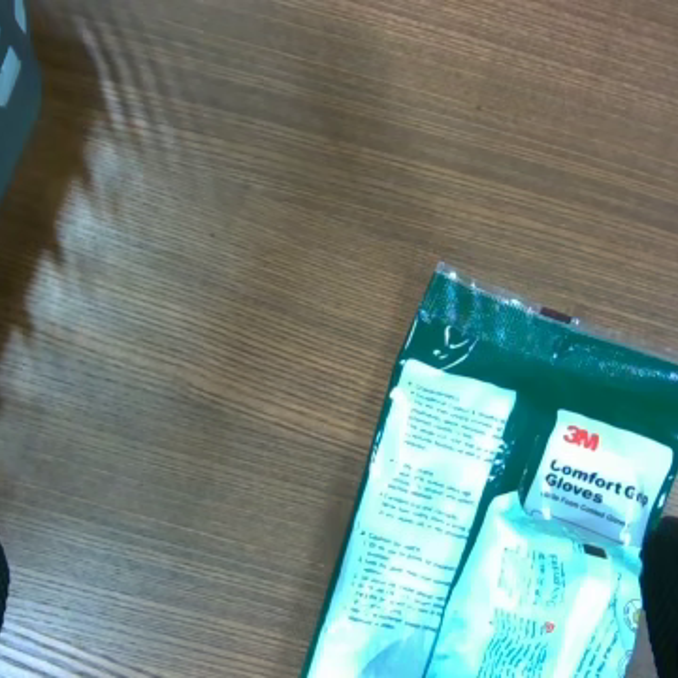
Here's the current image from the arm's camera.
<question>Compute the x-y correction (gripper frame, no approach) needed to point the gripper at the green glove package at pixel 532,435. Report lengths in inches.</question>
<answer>right 4 inches; down 3 inches</answer>
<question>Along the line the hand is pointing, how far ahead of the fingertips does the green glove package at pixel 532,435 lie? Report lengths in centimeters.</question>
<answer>16 centimeters</answer>
